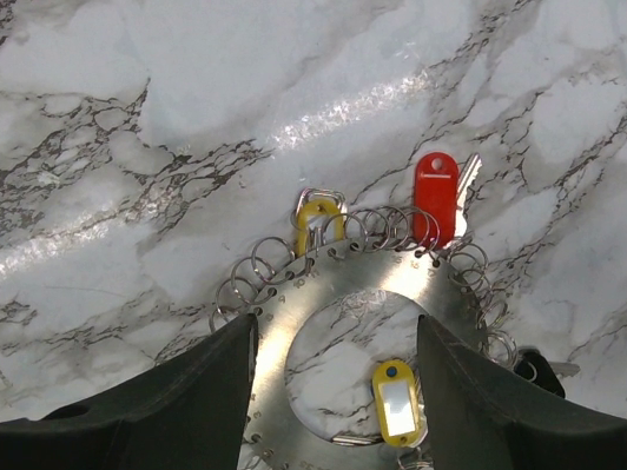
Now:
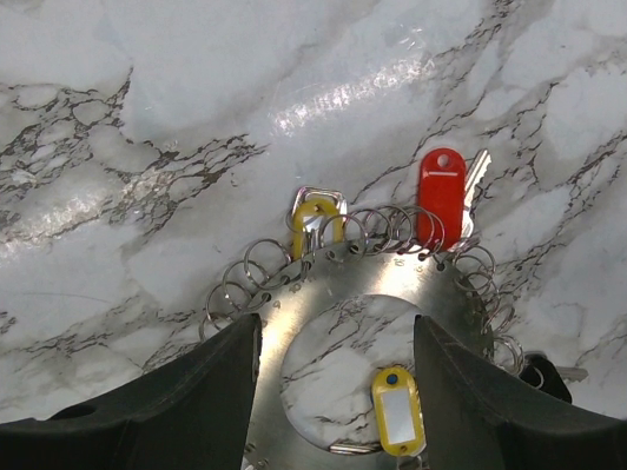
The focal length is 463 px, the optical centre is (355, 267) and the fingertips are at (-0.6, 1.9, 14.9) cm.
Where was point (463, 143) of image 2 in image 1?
[456, 147]
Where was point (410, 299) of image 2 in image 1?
[408, 295]
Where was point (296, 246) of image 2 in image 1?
[300, 244]
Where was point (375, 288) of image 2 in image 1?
[374, 284]
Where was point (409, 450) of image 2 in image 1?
[409, 441]
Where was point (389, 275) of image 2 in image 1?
[387, 271]
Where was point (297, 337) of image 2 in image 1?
[301, 331]
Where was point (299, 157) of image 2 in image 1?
[303, 160]
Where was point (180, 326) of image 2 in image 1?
[191, 320]
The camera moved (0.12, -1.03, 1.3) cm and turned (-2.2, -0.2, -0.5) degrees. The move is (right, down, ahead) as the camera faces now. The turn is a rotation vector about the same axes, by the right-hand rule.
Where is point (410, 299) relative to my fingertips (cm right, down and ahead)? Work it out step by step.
Same point in image 1: (408, 295)
Lens distortion: small
With the camera's turn undone = (408, 295) rotated by (2.2, 0.2, 0.5) degrees = (409, 278)
Shift in y = 278 - 299 = -21 px
Pixels from centre = 278 - 267 = 11 px
Depth = (focal length * move down - pixels from centre * move ahead) / shift = (463 * (-1.03) - 11 * 1.3) / (-21) = (-476.89 - 14.3) / (-21) = -491.19 / (-21) = 23.4 cm
Right of the camera = (x - centre x) * depth / focal length = (410 - 355) * 23.4 / 463 = 2.8 cm
Down from the camera = (y - centre y) * depth / focal length = (299 - 267) * 23.4 / 463 = 1.6 cm
Offset = (right, down, depth) - fingertips = (2.8, 1.6, 23.4) - (-0.6, 1.9, 14.9) = (3.4, -0.3, 8.5) cm
Would the fingertips close on that exact spot? no
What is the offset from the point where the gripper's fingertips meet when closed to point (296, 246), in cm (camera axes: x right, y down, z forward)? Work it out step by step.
Same point in image 1: (300, 244)
Lens distortion: small
With the camera's turn undone = (300, 244) rotated by (2.2, 0.2, 0.5) degrees = (302, 226)
Shift in y = 226 - 246 = -20 px
Pixels from centre = 226 - 267 = -41 px
Depth = (focal length * move down - pixels from centre * move ahead) / shift = (463 * (-1.03) - (-41) * 1.3) / (-20) = (-476.89 - (-53.3)) / (-20) = -423.59 / (-20) = 21.2 cm
Right of the camera = (x - centre x) * depth / focal length = (296 - 355) * 21.2 / 463 = -2.7 cm
Down from the camera = (y - centre y) * depth / focal length = (246 - 267) * 21.2 / 463 = -1.0 cm
Offset = (right, down, depth) - fingertips = (-2.7, -1.0, 21.2) - (-0.6, 1.9, 14.9) = (-2.1, -2.9, 6.3) cm
Would the fingertips close on that exact spot? no
